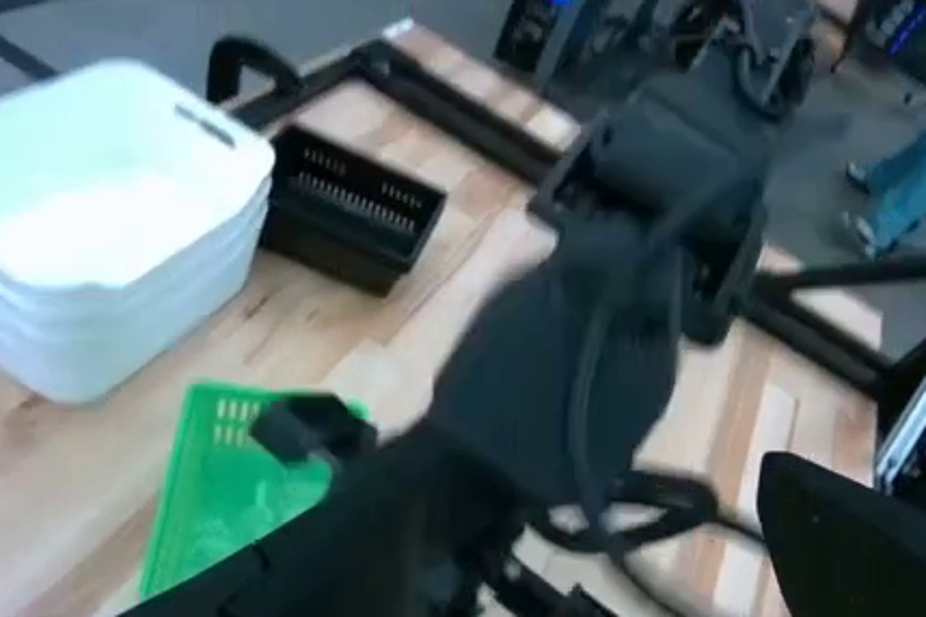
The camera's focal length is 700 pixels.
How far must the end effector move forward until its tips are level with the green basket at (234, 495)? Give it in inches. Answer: approx. 11.6 inches
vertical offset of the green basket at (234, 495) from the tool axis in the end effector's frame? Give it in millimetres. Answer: 176 millimetres down
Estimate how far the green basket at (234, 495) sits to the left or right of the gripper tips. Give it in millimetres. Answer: 199 millimetres to the left
